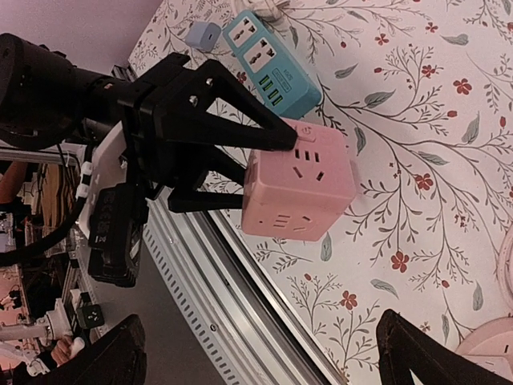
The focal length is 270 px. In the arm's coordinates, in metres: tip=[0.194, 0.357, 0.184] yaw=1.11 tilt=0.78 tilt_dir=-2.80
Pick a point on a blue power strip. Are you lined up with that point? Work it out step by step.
Blue power strip: at (289, 94)
Spot straight below the gripper: (369, 257)
Gap right in the picture ≈ -0.060 m
Gap up in the picture ≈ 0.157 m
Picture right, in the arm's axes = (cos(yaw), sin(yaw)) = (cos(1.11), sin(1.11)) = (0.445, 0.896)
Picture up, in the arm's axes = (-sin(yaw), cos(yaw)) = (-0.896, 0.445)
Move = gap right * picture right + gap up * picture up = -0.060 * (0.445, 0.896) + 0.157 * (-0.896, 0.445) = (-0.167, 0.016) m
New position = tip + move = (0.194, 0.357) + (-0.167, 0.016) = (0.027, 0.373) m
Distance to move = sqrt((-0.167)^2 + 0.016^2) = 0.168 m
Lined up (within 0.02 m)? 0.168 >= 0.02, so no
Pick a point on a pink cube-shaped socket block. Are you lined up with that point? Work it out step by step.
Pink cube-shaped socket block: at (300, 188)
Spot straight below the gripper: (369, 257)
Gap right in the picture ≈ -0.009 m
Gap up in the picture ≈ 0.057 m
Picture right, in the arm's axes = (cos(yaw), sin(yaw)) = (cos(1.11), sin(1.11)) = (0.445, 0.896)
Picture up, in the arm's axes = (-sin(yaw), cos(yaw)) = (-0.896, 0.445)
Move = gap right * picture right + gap up * picture up = -0.009 * (0.445, 0.896) + 0.057 * (-0.896, 0.445) = (-0.055, 0.017) m
New position = tip + move = (0.194, 0.357) + (-0.055, 0.017) = (0.139, 0.374) m
Distance to move = sqrt((-0.055)^2 + 0.017^2) = 0.058 m
Lined up (within 0.02 m)? 0.058 >= 0.02, so no
